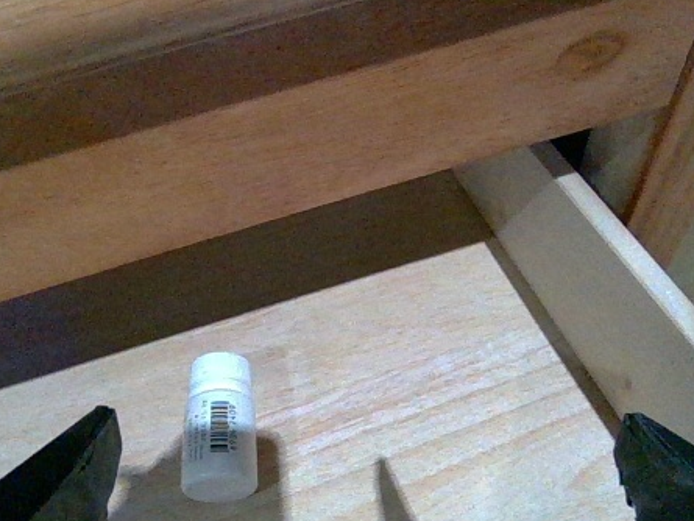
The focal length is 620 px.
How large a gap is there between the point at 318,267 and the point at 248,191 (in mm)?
152

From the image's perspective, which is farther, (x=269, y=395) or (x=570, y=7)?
(x=269, y=395)

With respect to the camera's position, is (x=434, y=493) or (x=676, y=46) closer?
(x=676, y=46)

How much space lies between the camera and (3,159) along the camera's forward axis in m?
0.15

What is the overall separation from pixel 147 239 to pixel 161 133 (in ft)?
0.12

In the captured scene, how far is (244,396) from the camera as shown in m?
0.25

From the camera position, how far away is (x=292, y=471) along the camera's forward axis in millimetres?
256

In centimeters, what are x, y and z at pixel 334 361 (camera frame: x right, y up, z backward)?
(-0.6, -4.8, -29.2)

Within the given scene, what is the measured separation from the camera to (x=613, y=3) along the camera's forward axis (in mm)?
179

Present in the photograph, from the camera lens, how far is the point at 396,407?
274 millimetres

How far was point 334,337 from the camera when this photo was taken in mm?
300

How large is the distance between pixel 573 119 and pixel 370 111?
7.3 cm

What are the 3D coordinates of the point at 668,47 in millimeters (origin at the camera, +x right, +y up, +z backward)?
(97, 64, -199)

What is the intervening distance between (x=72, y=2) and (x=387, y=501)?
206mm

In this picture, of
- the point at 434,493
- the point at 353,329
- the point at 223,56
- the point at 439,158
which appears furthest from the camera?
the point at 353,329

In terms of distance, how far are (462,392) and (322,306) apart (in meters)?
0.08

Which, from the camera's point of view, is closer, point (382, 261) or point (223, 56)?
point (223, 56)

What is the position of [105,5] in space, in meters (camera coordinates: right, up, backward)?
(-0.047, 0.049, -0.120)

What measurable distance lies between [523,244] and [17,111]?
231mm

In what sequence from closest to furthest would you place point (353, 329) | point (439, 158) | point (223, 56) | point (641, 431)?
point (641, 431)
point (223, 56)
point (439, 158)
point (353, 329)

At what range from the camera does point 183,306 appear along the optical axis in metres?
0.32

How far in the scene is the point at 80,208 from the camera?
0.16 m

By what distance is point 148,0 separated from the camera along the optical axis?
122mm
